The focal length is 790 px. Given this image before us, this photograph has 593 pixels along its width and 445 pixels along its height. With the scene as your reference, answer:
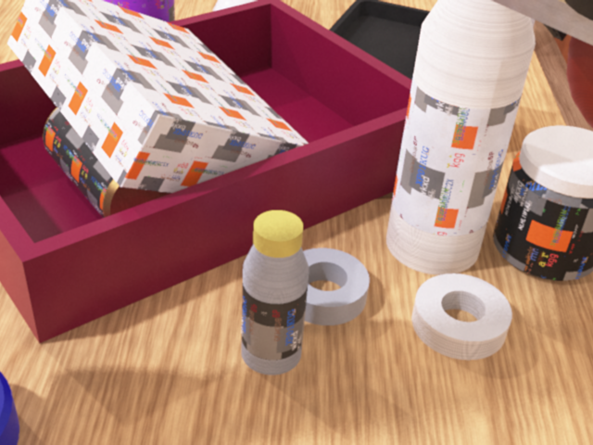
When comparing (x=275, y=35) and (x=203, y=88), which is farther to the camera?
(x=275, y=35)

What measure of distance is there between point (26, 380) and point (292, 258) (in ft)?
0.65

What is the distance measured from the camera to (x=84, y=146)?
624 mm

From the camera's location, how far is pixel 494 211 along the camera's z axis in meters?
0.69

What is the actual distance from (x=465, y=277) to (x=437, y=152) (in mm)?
101

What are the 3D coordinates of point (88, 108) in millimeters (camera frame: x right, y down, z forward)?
(-150, -82, 566)

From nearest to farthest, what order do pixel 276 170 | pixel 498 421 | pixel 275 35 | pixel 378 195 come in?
pixel 498 421, pixel 276 170, pixel 378 195, pixel 275 35

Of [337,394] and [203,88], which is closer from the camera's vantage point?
[337,394]

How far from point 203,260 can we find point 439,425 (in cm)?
21.1

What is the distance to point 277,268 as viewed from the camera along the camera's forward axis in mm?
481

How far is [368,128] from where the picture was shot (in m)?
0.64

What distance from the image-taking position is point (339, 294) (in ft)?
1.88

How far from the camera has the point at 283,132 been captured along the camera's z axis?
0.64 metres

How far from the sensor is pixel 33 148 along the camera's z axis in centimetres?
72.0

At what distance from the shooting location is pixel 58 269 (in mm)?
517

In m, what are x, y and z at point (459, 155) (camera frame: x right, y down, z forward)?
(0.113, -0.047, 0.554)
